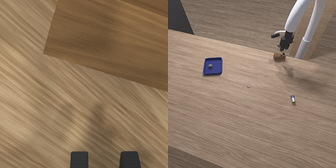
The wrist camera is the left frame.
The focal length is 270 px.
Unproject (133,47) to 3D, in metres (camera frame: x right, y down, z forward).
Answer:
(0.027, -0.020, 0.148)

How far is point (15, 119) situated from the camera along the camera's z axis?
0.790 ft

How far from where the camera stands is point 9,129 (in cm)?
24.8

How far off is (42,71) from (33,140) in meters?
0.076

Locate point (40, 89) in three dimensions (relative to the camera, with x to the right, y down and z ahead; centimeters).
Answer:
(-3.6, 0.4, 22.4)

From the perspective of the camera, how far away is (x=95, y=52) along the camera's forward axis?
5.90 inches

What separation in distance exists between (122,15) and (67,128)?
136 mm

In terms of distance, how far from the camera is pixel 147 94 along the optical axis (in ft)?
0.744

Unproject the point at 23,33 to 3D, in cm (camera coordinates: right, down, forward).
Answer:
(-4.4, -3.6, 19.8)

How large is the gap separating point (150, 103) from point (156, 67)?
83 mm

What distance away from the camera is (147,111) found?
9.30 inches

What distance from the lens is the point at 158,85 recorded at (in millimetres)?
162

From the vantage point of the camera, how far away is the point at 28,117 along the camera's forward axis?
0.787ft

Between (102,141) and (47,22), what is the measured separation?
123mm

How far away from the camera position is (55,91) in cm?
22.5

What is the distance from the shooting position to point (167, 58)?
15.2 centimetres
